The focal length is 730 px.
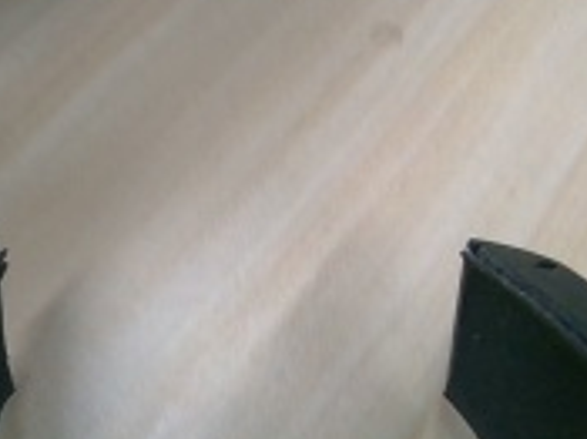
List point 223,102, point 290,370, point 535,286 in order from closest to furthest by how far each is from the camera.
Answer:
point 535,286, point 290,370, point 223,102

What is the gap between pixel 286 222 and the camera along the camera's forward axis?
13.0cm

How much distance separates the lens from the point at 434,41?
6.15 inches

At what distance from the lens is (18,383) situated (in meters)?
0.107

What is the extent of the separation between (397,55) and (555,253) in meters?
0.049

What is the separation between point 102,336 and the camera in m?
0.113

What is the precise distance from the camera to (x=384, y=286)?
127mm

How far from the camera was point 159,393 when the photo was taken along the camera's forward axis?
0.364 ft

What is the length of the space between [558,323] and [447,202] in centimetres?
5.8

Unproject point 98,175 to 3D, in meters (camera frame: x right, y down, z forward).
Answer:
(-0.035, -0.008, 0.127)

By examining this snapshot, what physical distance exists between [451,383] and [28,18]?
0.105m

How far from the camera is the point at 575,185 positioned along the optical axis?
144 millimetres

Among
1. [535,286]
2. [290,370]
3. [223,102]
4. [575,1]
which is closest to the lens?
[535,286]

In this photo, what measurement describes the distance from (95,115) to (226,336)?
0.049m

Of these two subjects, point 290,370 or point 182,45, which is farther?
point 182,45

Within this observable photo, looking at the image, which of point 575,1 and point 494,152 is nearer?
point 494,152

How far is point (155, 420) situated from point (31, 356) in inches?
0.87

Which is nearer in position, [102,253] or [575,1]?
[102,253]

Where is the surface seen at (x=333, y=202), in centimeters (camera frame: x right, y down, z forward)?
(0.6, -0.3, 13.3)

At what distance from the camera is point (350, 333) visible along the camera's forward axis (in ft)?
0.400

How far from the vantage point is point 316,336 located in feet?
0.395

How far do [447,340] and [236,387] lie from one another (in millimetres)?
36

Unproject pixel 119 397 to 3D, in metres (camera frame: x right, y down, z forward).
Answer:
(-0.027, 0.028, 0.109)
